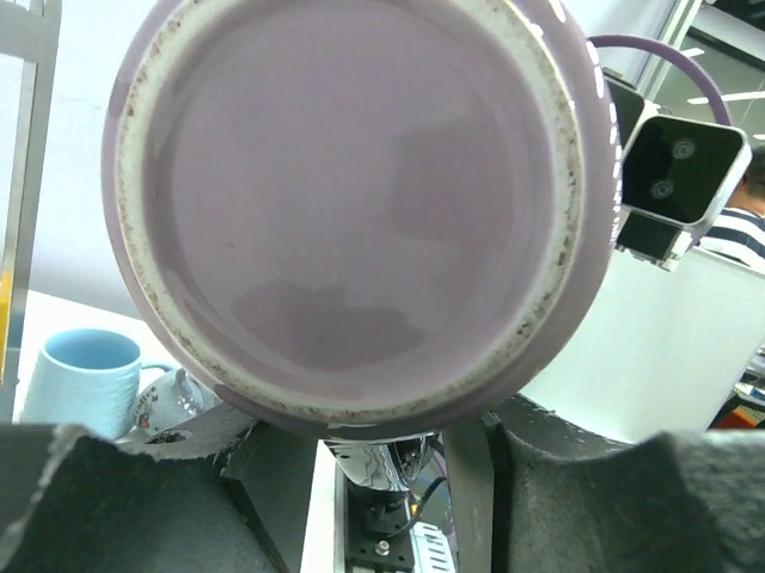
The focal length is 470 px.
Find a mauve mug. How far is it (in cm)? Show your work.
Position in the image: (362, 191)
Endpoints: (106, 219), (614, 219)
Apparent size = 614 − 106 = 508 px
Physical size ≈ 8.1 cm
Depth = focal length × physical size / apparent size = 470 × 8.1 / 508 = 7.5 cm
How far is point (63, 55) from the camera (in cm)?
64.1
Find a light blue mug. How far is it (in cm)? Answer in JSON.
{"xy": [86, 376], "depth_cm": 43.1}
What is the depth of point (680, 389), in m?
0.884
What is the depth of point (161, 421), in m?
0.468
